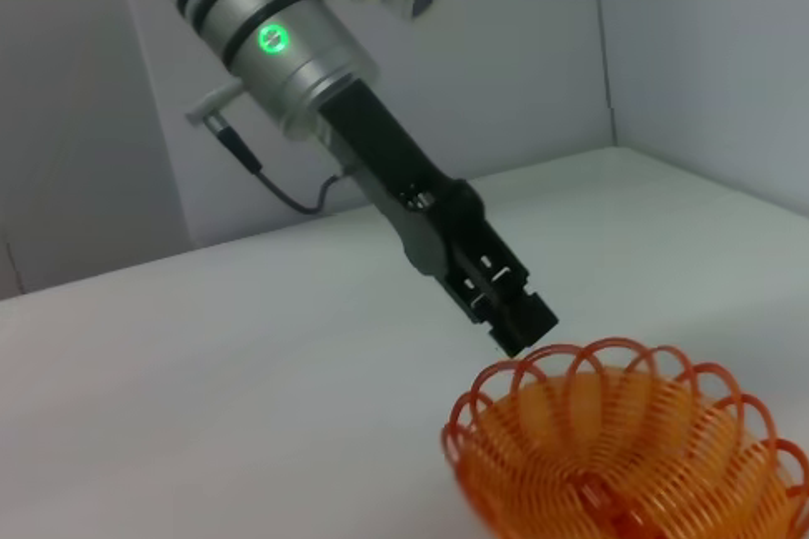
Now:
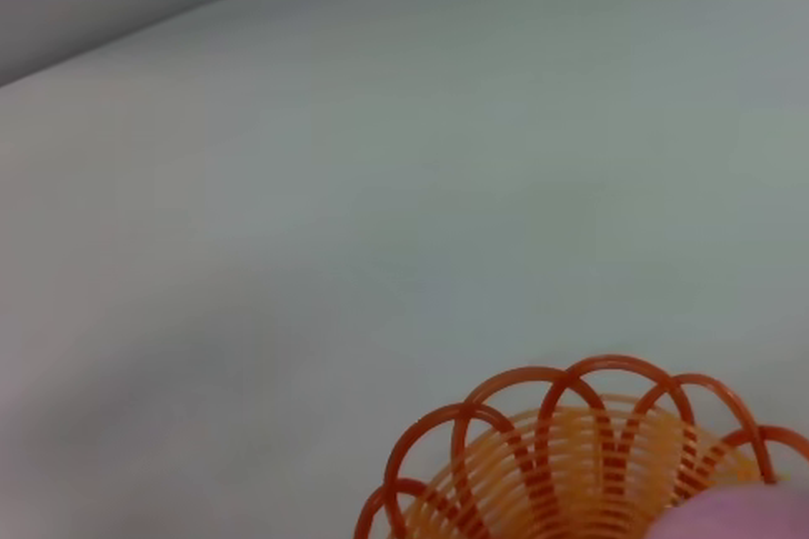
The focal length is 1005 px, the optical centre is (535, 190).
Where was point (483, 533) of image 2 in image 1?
[524, 441]
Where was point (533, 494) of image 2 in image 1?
[558, 423]
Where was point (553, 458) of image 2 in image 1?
[572, 402]
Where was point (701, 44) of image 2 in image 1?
[698, 241]
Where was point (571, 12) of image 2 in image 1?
[610, 223]
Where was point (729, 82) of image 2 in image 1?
[714, 261]
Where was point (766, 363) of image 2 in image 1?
[714, 389]
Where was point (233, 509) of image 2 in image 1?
[364, 447]
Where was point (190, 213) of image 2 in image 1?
[336, 316]
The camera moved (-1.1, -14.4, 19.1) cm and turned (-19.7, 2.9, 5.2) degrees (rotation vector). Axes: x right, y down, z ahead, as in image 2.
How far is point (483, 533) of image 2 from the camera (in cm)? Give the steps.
In image 1: (524, 441)
Lens distortion: small
Without the rotation = (524, 441) rotated by (19.7, -2.9, -5.2) degrees = (480, 93)
Disparity in y = 93 − 533 = -440 px
Pixels from centre = 93 − 190 = -97 px
Depth = (focal length × move down − pixels from centre × move ahead) ÷ disparity = (1005 × (-14.4) − (-97) × 19.1) ÷ (-440) = (-14472 − (-1852.7)) ÷ (-440) = -12619.3 ÷ (-440) = 28.7 cm
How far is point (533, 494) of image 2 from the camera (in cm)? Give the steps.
In image 1: (558, 423)
Lens distortion: small
Without the rotation = (558, 423) rotated by (19.7, -2.9, -5.2) degrees = (512, 73)
Disparity in y = 73 − 494 = -421 px
Pixels from centre = 73 − 190 = -117 px
Depth = (focal length × move down − pixels from centre × move ahead) ÷ disparity = (1005 × (-14.4) − (-117) × 19.1) ÷ (-421) = (-14472 − (-2234.7)) ÷ (-421) = -12237.3 ÷ (-421) = 29.1 cm
